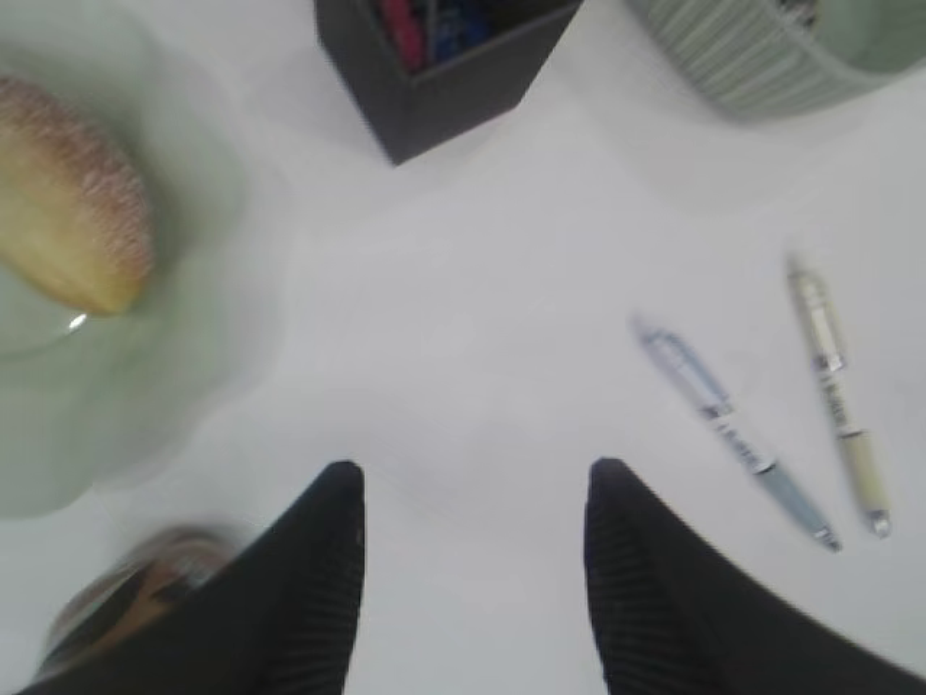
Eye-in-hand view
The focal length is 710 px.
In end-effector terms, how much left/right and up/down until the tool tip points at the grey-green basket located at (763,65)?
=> right 122 mm, up 66 mm
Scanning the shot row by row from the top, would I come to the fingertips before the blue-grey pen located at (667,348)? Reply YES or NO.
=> NO
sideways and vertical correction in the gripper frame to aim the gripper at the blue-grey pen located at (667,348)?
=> right 95 mm, down 62 mm
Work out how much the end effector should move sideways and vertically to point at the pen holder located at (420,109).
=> left 20 mm, up 52 mm
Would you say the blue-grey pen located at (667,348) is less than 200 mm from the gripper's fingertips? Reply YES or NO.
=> NO
